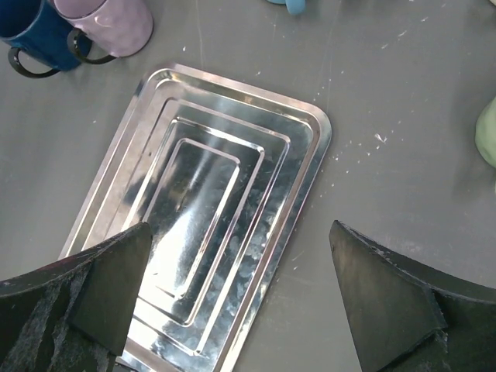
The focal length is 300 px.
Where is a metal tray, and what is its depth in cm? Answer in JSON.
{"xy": [212, 160], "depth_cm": 36.5}
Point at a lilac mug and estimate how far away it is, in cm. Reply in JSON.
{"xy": [119, 25], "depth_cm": 37.0}
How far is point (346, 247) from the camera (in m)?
0.13
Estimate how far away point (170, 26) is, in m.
0.42
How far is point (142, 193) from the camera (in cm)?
38.2
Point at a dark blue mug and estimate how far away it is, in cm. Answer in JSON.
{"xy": [33, 29], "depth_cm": 36.7}
